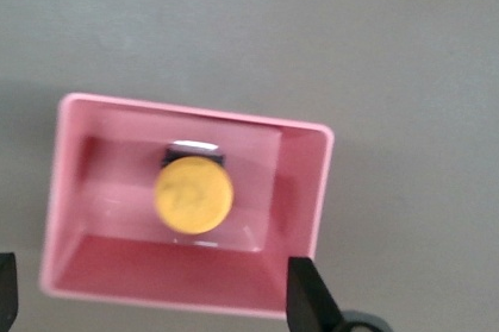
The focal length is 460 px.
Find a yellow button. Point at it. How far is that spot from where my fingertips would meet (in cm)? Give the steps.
Where the fingertips would meet: pixel (156, 268), depth ≈ 16.4 cm
Yellow button: pixel (193, 193), depth ≈ 23.0 cm
Ahead = object depth − fingertip depth = 23.0 − 16.4 = 6.6 cm
Right of the fingertips ≈ 1.4 cm
Down from the fingertips ≈ -1.3 cm
Distance = √(ahead² + right² + down²) = √(6.6² + 1.4² + (-1.3)²) = 6.9 cm
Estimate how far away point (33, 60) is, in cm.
30.1
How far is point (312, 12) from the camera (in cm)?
31.2
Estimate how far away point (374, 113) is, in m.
0.320
